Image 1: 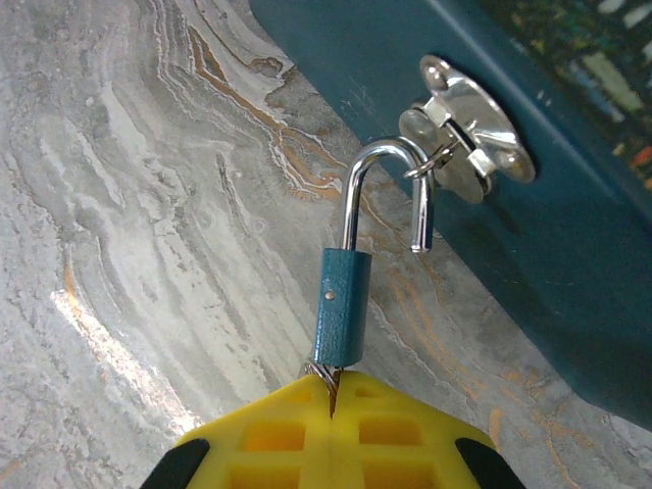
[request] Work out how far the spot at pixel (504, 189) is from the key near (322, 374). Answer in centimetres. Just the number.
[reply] 5
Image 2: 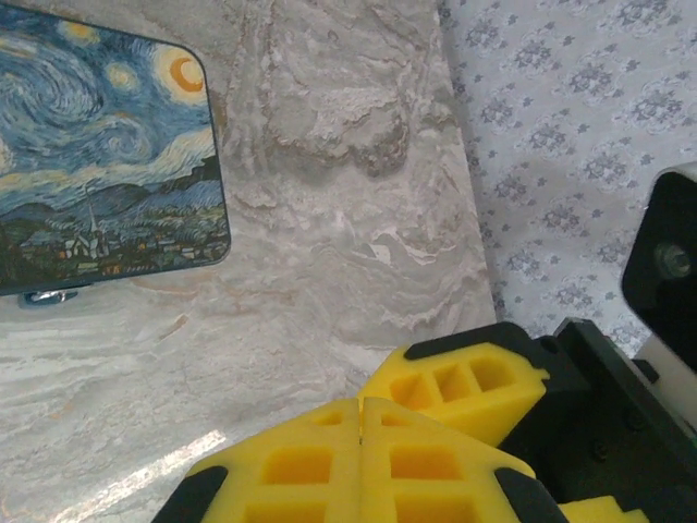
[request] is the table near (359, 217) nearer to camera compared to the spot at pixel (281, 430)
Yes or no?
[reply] no
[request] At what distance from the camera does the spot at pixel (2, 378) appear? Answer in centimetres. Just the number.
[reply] 23
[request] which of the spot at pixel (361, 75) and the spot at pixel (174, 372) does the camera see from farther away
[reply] spot at pixel (361, 75)
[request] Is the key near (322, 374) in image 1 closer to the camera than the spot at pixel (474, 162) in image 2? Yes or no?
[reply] yes
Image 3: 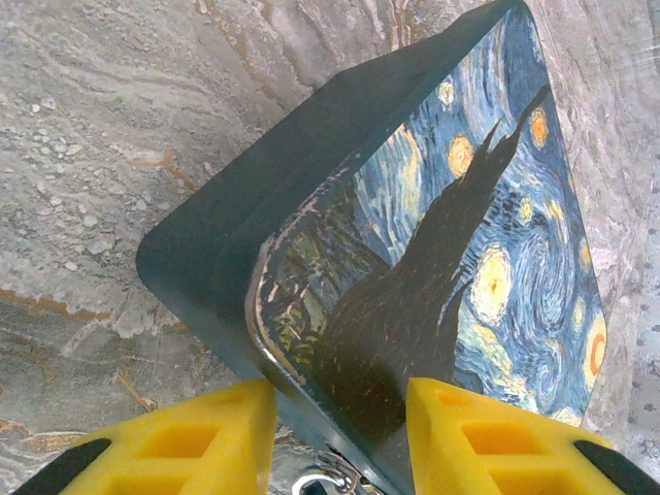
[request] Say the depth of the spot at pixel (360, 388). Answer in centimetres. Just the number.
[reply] 8
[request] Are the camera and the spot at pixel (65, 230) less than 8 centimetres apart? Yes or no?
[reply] no
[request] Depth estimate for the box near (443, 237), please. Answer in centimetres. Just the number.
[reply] 10
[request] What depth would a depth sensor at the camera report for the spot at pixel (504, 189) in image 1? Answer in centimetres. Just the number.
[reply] 7
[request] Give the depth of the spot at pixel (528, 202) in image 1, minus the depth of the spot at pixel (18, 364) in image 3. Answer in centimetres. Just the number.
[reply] -4
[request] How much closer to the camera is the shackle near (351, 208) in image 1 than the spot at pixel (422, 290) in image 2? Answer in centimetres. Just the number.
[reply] 43
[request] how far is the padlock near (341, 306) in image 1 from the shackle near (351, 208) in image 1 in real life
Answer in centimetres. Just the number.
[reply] 2
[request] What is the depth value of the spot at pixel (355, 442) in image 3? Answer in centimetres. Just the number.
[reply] 9
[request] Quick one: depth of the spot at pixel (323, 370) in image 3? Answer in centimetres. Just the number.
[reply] 8
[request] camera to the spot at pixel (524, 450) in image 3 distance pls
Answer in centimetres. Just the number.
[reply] 7
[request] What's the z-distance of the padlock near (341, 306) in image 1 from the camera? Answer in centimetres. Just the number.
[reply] 8
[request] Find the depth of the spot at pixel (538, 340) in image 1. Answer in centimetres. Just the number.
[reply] 11
